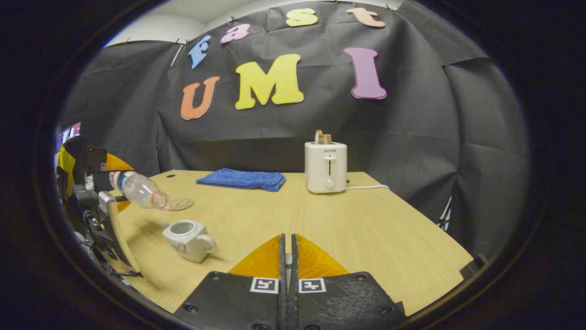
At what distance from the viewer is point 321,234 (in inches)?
10.44

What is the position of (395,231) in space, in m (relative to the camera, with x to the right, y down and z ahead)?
(0.199, 0.144, 0.236)

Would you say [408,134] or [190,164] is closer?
[408,134]

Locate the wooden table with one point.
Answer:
(319, 222)

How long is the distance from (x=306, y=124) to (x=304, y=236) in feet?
1.751

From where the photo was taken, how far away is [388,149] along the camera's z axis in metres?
0.589

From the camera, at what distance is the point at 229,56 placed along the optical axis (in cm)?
71.3

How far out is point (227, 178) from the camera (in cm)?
60.4

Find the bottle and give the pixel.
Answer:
(139, 189)

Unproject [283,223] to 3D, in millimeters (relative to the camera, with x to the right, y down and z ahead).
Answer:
(-19, 139, 316)

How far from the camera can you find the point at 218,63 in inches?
29.14

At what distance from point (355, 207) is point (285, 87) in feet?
2.086

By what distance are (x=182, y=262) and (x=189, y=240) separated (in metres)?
0.067

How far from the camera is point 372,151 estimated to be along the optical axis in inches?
24.79

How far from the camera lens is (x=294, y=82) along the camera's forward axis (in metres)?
0.642

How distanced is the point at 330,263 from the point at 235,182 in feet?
1.722

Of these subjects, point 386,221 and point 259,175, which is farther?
point 259,175

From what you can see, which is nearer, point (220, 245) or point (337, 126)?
point (220, 245)

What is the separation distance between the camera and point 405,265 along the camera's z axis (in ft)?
0.458
